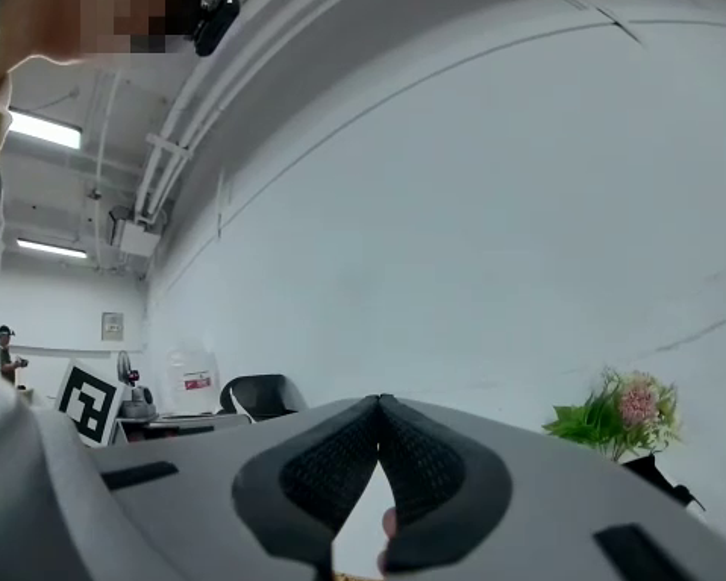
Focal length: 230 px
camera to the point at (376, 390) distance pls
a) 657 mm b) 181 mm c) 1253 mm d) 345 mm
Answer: a) 657 mm
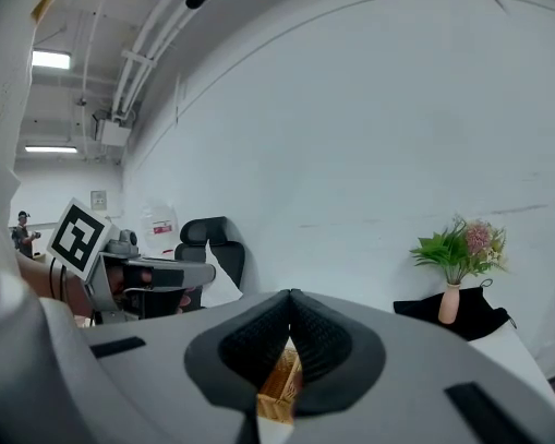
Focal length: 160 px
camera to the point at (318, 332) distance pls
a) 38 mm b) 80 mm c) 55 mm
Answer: b) 80 mm
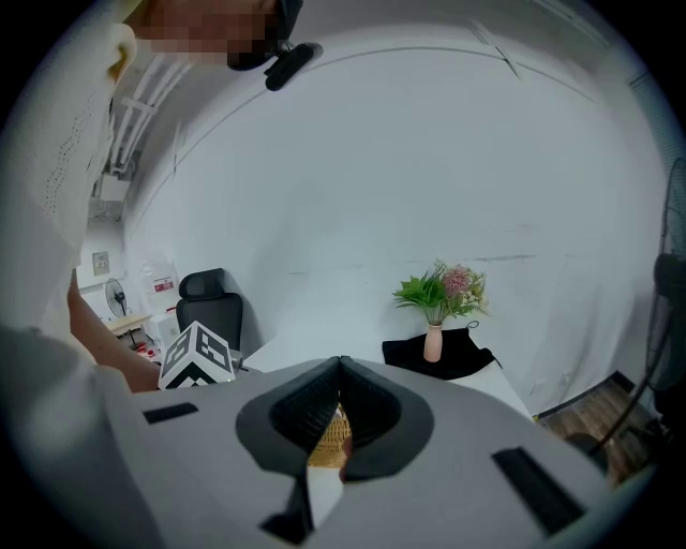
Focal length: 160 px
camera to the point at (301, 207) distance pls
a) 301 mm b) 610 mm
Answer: b) 610 mm
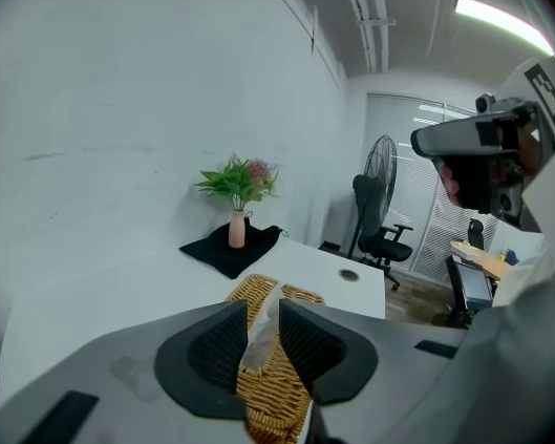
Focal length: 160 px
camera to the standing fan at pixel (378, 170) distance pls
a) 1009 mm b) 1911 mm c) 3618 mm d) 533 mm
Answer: a) 1009 mm
